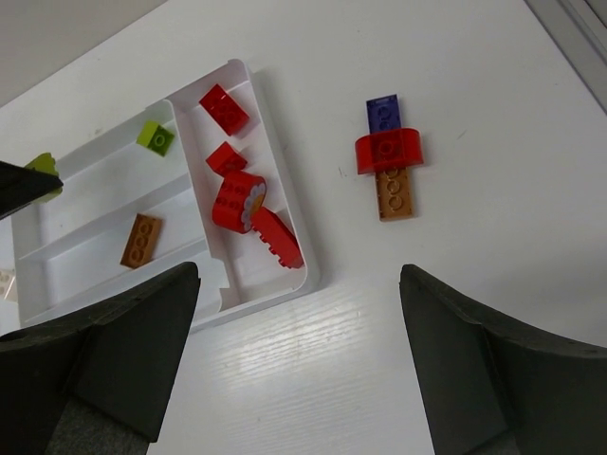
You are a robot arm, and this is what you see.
[request] Counting items across the picture from one side, which side, left or right, should you count from for the blue brick @ (382, 111) to be counted before the lime green brick @ (155, 137)?
[reply] right
[request] If this photo were mirrored horizontally, which would appear on the left, the lime green brick @ (155, 137) or the blue brick @ (382, 111)?
[reply] the blue brick
